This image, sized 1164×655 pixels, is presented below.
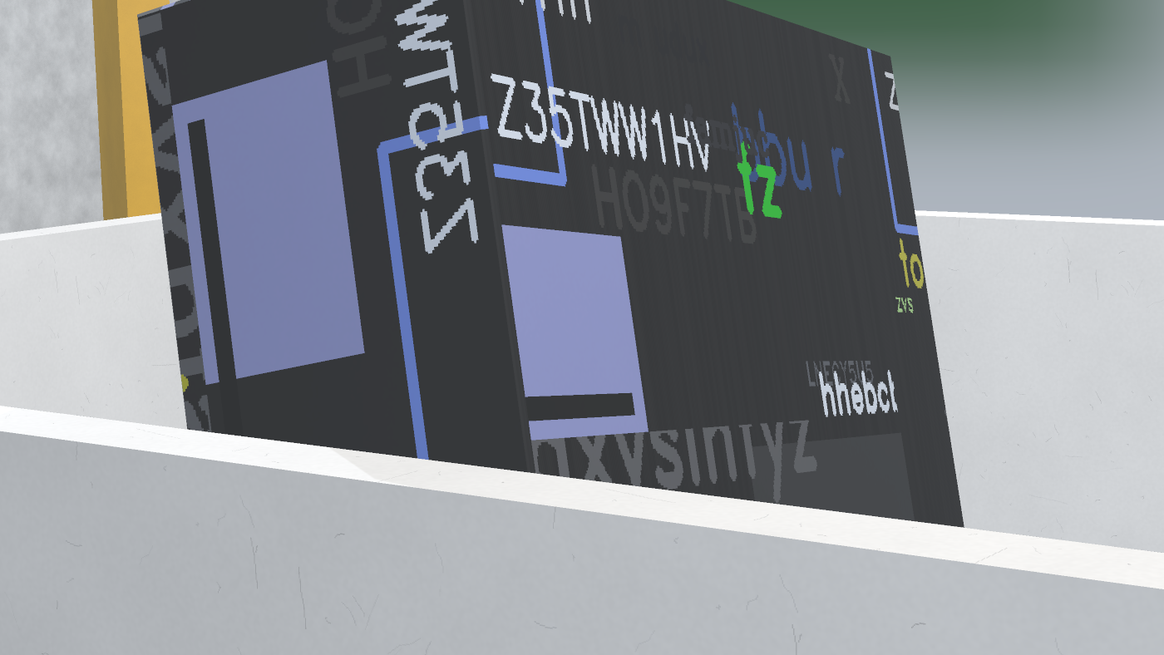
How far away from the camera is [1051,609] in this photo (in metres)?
0.177

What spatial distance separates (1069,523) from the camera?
1.564 feet

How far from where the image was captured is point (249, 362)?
30.2 centimetres

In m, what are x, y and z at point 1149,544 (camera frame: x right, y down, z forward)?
(0.133, 0.051, 0.467)

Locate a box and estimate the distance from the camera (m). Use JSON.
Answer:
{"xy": [552, 243], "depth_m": 0.291}

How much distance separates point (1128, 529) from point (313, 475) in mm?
297

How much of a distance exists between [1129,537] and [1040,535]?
0.022m

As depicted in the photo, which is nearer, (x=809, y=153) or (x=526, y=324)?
(x=526, y=324)

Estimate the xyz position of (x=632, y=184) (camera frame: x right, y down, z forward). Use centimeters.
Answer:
(0.8, -2.3, 31.6)

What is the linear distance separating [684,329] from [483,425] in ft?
0.177

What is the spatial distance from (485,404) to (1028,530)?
23.9cm

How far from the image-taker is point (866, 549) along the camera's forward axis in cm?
18.5

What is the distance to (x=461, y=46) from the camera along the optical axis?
0.929ft

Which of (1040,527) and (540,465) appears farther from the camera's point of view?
(1040,527)

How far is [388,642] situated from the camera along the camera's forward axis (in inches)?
8.55

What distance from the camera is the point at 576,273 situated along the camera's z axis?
296 millimetres

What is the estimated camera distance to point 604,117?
312mm

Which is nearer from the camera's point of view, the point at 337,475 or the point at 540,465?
the point at 337,475
